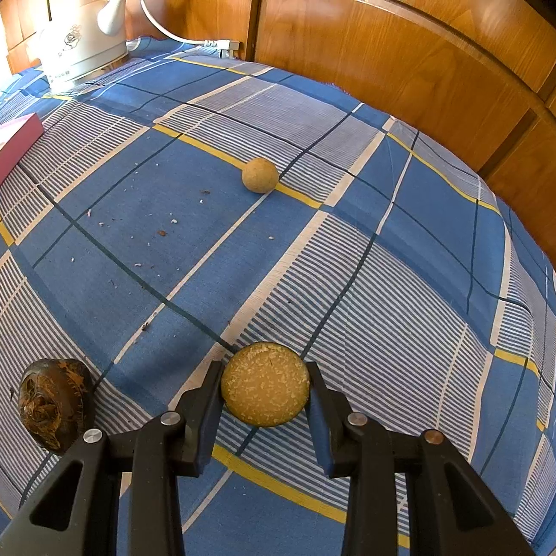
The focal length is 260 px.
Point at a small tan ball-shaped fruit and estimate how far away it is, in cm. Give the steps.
Pixel: (264, 381)
Opposite edges: (221, 384), (309, 384)
Size in pixels = 309 - 221 = 88 px
True size ≈ 3.5 cm
Distance from the camera = focal length * true size / size in pixels = 260 * 3.5 / 88 = 10.3 cm
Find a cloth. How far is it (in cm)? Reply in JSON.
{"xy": [381, 261], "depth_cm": 15.7}
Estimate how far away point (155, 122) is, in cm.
18.4
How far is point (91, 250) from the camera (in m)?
0.136
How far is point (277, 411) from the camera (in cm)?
9.4
